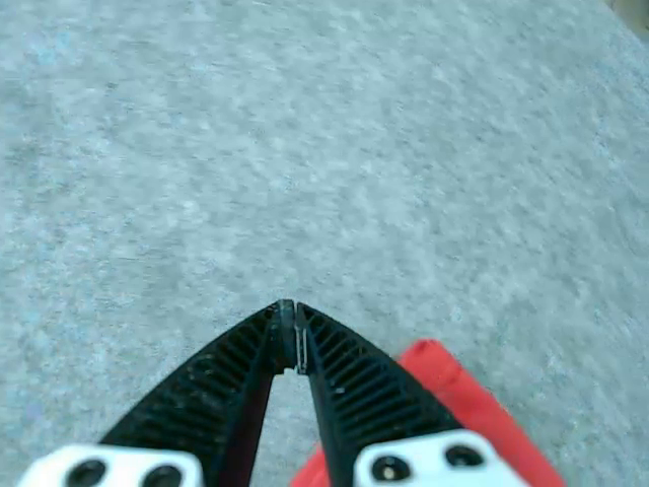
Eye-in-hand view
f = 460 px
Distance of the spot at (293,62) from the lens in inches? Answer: 10.1
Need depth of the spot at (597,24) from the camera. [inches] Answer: 11.8
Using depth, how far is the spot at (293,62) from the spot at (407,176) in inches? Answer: 3.5
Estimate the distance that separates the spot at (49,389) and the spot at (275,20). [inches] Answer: 8.6
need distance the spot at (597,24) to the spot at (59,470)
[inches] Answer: 14.4
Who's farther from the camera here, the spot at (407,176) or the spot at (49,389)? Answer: spot at (407,176)
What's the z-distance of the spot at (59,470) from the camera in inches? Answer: 2.8
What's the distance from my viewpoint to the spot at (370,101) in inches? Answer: 10.1
